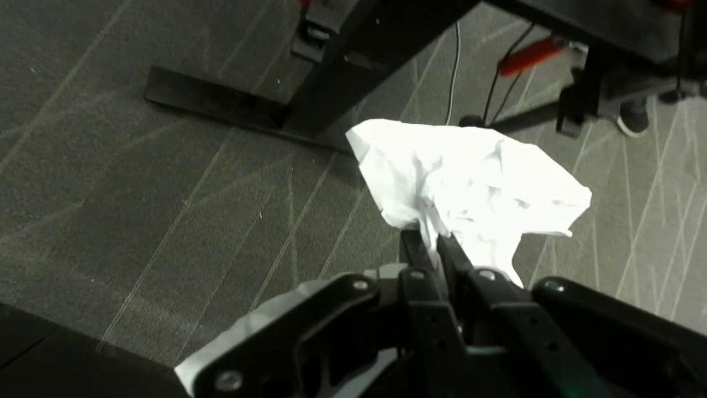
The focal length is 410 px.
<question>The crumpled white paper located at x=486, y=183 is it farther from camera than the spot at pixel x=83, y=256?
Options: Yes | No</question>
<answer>No</answer>
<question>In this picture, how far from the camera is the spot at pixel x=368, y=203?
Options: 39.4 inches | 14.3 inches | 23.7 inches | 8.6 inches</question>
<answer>39.4 inches</answer>
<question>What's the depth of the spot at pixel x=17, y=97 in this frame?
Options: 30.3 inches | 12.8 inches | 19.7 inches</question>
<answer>30.3 inches</answer>
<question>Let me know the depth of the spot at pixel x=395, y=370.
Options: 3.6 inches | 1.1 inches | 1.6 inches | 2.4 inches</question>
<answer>3.6 inches</answer>
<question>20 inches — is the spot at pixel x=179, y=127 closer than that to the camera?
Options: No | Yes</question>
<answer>No</answer>
